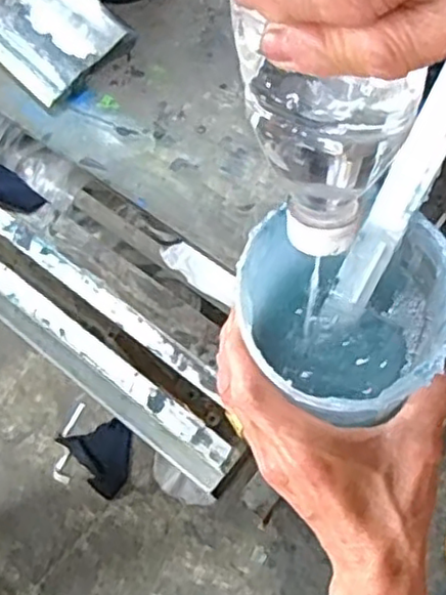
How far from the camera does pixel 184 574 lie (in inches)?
46.00

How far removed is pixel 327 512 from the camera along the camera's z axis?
13.05 inches

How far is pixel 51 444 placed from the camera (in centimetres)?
125.7

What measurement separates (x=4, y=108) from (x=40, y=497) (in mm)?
811

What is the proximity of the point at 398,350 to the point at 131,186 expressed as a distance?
293mm

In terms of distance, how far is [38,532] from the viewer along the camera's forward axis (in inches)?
47.62

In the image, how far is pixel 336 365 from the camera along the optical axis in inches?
14.06

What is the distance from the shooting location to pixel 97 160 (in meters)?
0.58

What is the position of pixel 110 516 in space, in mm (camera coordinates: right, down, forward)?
(-192, 373, 1207)

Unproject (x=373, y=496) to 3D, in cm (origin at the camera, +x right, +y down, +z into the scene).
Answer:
(7.1, 9.3, 32.9)

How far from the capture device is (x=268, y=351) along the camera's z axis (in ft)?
1.18

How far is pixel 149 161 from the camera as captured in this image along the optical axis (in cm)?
57.7

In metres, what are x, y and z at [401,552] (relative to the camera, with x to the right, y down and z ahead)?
(0.085, 0.120, 0.331)

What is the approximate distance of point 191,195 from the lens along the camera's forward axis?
1.842ft

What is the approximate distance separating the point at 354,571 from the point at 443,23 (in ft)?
0.85
